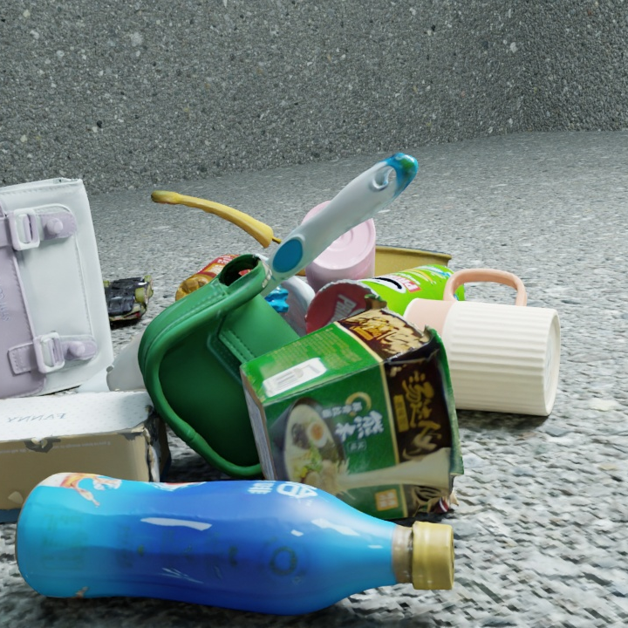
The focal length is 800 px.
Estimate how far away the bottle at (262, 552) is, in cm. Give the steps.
Edges: (16, 538), (453, 552)
True span across the view ~ 22.1 cm
Apparent span = sqrt((453 - 16)**2 + (552 - 538)**2) = 437 px
Distance from the camera = focal length * true span / apparent span = 800 * 22.1 / 437 = 40.5 cm
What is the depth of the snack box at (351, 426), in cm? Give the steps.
Edges: (248, 413), (456, 413)
True span across the view ~ 12.6 cm
Apparent span = 456 - 248 = 208 px
Distance from the camera = focal length * true span / apparent span = 800 * 12.6 / 208 = 48.5 cm
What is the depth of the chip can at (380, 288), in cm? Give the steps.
Edges: (307, 311), (447, 282)
True span across the view ~ 12.6 cm
Apparent span = sqrt((447 - 307)**2 + (311 - 282)**2) = 143 px
Distance from the camera = focal length * true span / apparent span = 800 * 12.6 / 143 = 70.5 cm
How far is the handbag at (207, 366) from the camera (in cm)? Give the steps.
Edges: (238, 255), (238, 477)
True span across the view ~ 15.1 cm
Apparent span = 477 - 255 = 222 px
Distance from the camera = focal length * true span / apparent span = 800 * 15.1 / 222 = 54.4 cm
